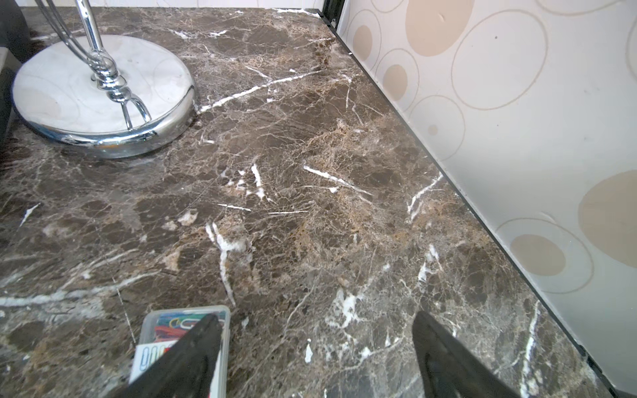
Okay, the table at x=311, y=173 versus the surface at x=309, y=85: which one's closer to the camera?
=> table at x=311, y=173
